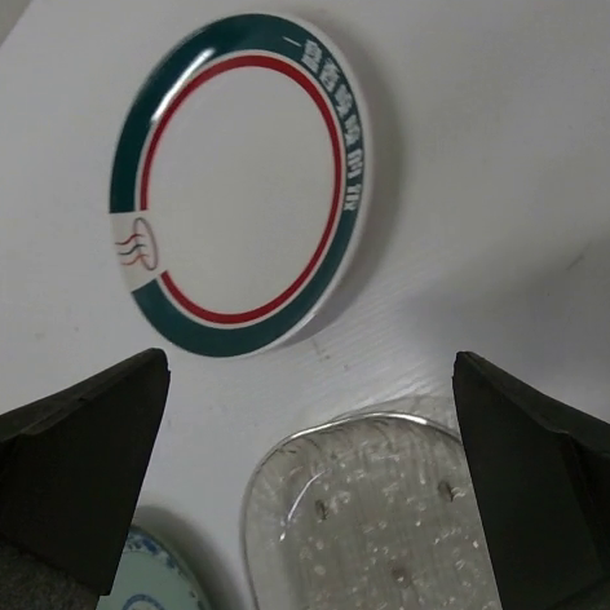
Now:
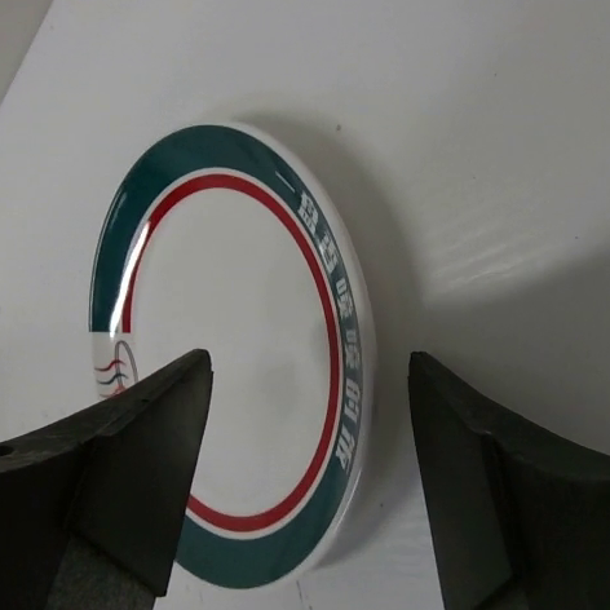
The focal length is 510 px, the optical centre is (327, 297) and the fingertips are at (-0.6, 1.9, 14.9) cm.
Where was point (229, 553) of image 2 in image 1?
[235, 336]
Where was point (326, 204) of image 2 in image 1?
[328, 41]
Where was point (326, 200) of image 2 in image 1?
[327, 39]
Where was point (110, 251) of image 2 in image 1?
[130, 139]
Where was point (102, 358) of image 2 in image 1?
[121, 234]
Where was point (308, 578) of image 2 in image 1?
[322, 333]
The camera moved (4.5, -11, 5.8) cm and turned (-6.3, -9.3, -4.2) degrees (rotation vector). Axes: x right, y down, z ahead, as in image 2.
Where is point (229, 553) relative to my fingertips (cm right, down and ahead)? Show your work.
In image 1: (235, 336)
Lens distortion: small
Without the rotation = (235, 336) rotated by (6.3, 9.3, 4.2) degrees = (318, 276)
Shift in y = 276 − 553 = -277 px
Pixels from centre = 276 − 297 = -21 px
Depth = (focal length × move down − pixels from centre × move ahead) ÷ shift = (510 × (-11) − (-21) × 5.8) ÷ (-277) = (-5610 − (-121.8)) ÷ (-277) = -5488.2 ÷ (-277) = 19.8 cm
Right of the camera ≈ -3.9 cm
Down from the camera ≈ 10.1 cm
From the fingertips = (right, down, depth) − fingertips = (-3.9, 10.1, 19.8) − (-0.6, 1.9, 14.9) = (-3.3, 8.2, 4.9) cm
Is that point where the fingertips would close? no
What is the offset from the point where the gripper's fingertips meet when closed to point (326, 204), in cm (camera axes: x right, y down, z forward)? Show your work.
In image 1: (328, 41)
Lens distortion: small
Without the rotation = (328, 41) rotated by (6.3, 9.3, 4.2) degrees = (437, -35)
Shift in y = -35 − 204 = -239 px
Pixels from centre = -35 − 297 = -332 px
Depth = (focal length × move down − pixels from centre × move ahead) ÷ shift = (510 × (-11) − (-332) × 5.8) ÷ (-239) = (-5610 − (-1925.6)) ÷ (-239) = -3684.4 ÷ (-239) = 15.4 cm
Right of the camera = (x − centre x) × depth ÷ focal length = (326 − 327) × 15.4 ÷ 510 = 0.0 cm
Down from the camera = (y − centre y) × depth ÷ focal length = (204 − 297) × 15.4 ÷ 510 = -2.8 cm
From the fingertips = (right, down, depth) − fingertips = (0.0, -2.8, 15.4) − (-0.6, 1.9, 14.9) = (0.6, -4.7, 0.5) cm
Is that point where the fingertips would close? no
